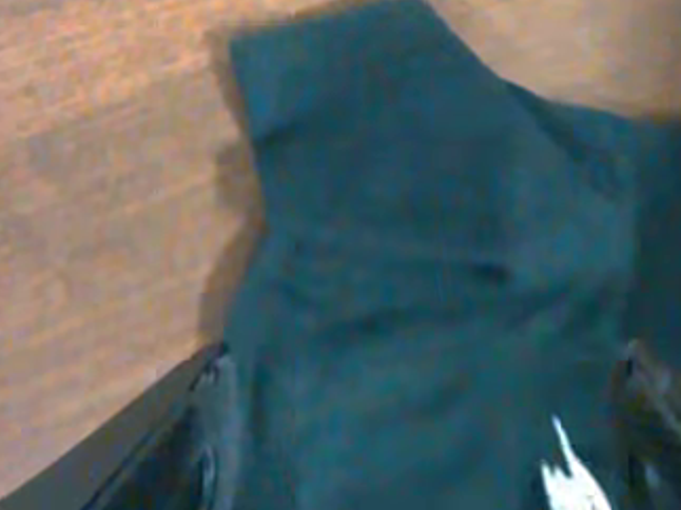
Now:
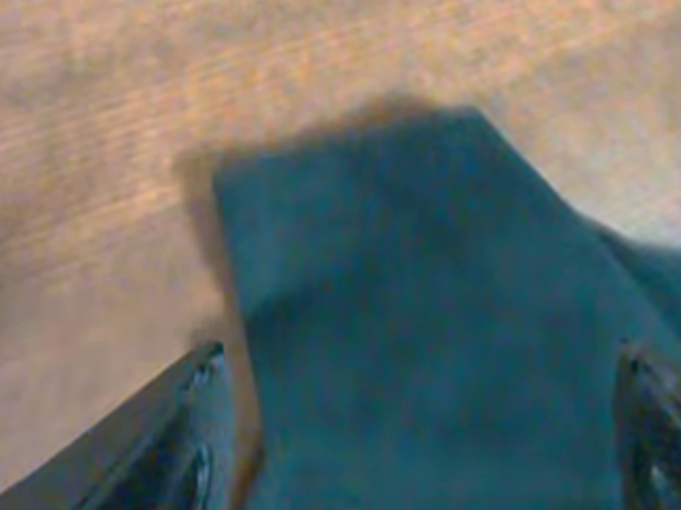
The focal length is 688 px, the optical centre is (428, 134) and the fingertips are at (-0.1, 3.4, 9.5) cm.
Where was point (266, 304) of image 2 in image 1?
[269, 132]
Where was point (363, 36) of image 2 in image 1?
out of view
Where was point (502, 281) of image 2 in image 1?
[444, 124]
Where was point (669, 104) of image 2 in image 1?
out of view
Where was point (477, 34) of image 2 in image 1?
out of view
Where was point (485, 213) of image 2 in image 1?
[429, 76]
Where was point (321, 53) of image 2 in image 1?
out of view
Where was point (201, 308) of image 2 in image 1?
[224, 137]
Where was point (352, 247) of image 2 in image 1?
[331, 95]
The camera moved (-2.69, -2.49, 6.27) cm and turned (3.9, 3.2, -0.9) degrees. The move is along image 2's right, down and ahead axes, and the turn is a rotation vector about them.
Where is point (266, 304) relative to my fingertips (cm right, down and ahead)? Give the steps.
Match in image 1: (269, 132)
Lens distortion: small
With the camera's turn undone = (269, 132) rotated by (-3.9, -3.2, 0.9) degrees = (227, 176)
Shift in y = 176 - 304 = -128 px
Pixels from centre = 176 - 134 = 42 px
Depth = (focal length * move down - pixels from centre * move ahead) / shift = (688 * (-2.49) - 42 * 6.27) / (-128) = (-1713.12 - 263.34) / (-128) = -1976.46 / (-128) = 15.4 cm
Right of the camera = (x - centre x) * depth / focal length = (266 - 428) * 15.4 / 688 = -3.6 cm
Down from the camera = (y - centre y) * depth / focal length = (304 - 134) * 15.4 / 688 = 3.8 cm
From the fingertips = (right, down, depth) - fingertips = (-3.6, 3.8, 15.4) - (-0.1, 3.4, 9.5) = (-3.5, 0.4, 5.9) cm
Would the fingertips close on that exact spot? no
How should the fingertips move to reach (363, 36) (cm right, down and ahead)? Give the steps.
Match in image 1: out of view, so can't triangulate
Depth ~ 18.4 cm
Right of the camera = (x - centre x) * depth / focal length = (363 - 428) * 18.4 / 688 = -1.7 cm
Down from the camera = (y - centre y) * depth / focal length = (36 - 134) * 18.4 / 688 = -2.6 cm
From the fingertips = (right, down, depth) - fingertips = (-1.7, -2.6, 18.4) - (-0.1, 3.4, 9.5) = (-1.6, -6.0, 8.9) cm
Would the fingertips close on that exact spot? no
